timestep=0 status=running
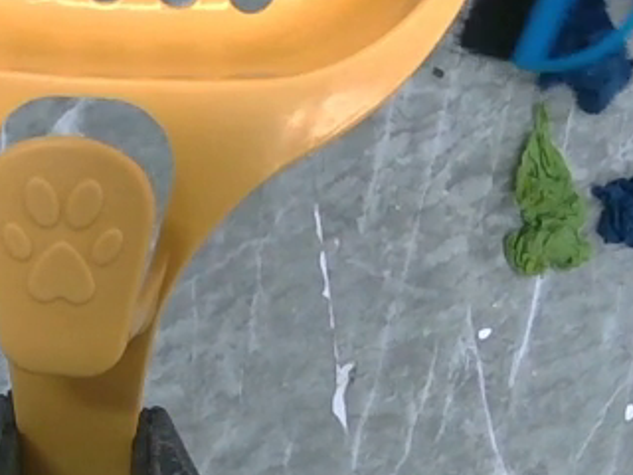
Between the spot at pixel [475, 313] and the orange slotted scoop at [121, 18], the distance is 37 centimeters.
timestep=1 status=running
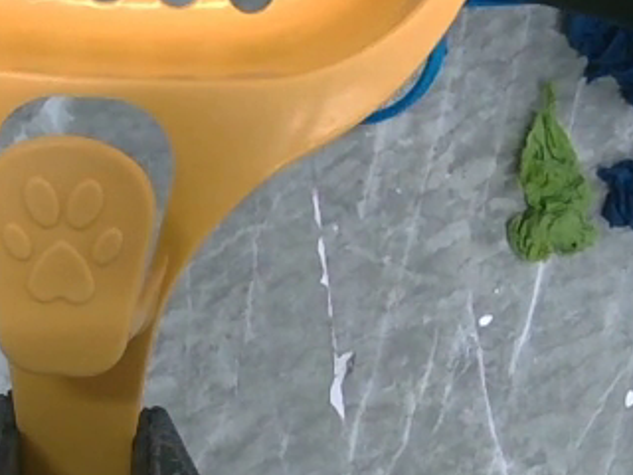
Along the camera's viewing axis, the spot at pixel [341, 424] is 41 centimeters out.
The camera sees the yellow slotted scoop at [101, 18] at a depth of 12 centimeters.
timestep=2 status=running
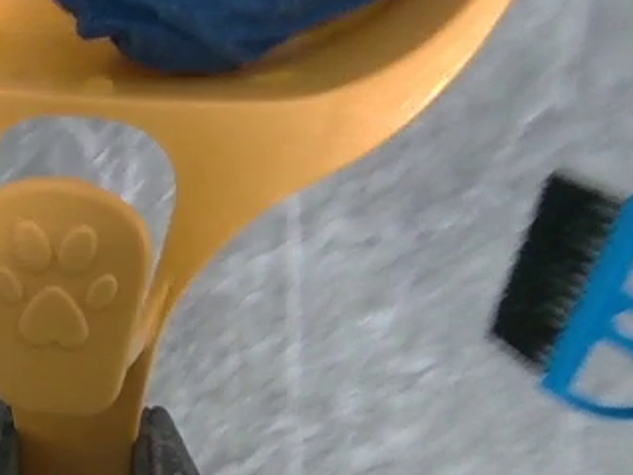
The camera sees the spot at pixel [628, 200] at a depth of 34 centimeters.
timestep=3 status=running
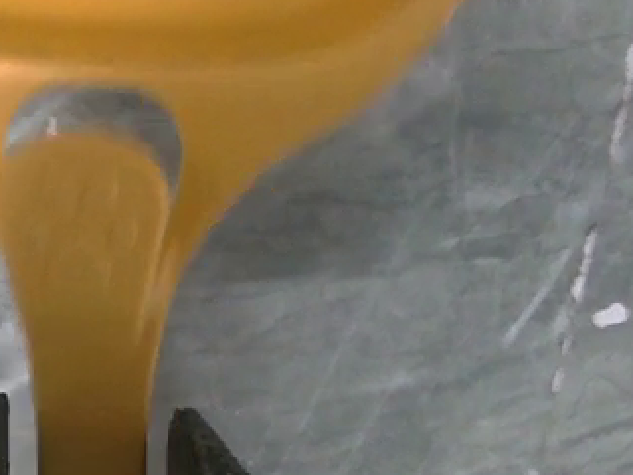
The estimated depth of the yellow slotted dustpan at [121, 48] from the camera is 13 centimeters.
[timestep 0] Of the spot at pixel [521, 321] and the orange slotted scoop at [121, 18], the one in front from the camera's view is the orange slotted scoop at [121, 18].
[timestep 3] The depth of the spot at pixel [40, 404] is 13 centimeters.
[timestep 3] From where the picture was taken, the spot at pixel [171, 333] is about 18 centimeters away.
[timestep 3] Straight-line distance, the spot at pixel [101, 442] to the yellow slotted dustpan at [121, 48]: 6 centimeters.
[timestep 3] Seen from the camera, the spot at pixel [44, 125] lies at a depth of 12 centimeters.
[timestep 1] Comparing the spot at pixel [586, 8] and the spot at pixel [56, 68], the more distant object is the spot at pixel [586, 8].
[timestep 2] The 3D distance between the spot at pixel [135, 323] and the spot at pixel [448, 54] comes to 5 centimeters.
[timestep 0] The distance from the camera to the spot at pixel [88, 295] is 11 centimeters.
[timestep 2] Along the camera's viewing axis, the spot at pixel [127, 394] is 12 centimeters out.
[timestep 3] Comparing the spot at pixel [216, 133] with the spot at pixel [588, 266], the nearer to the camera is the spot at pixel [216, 133].
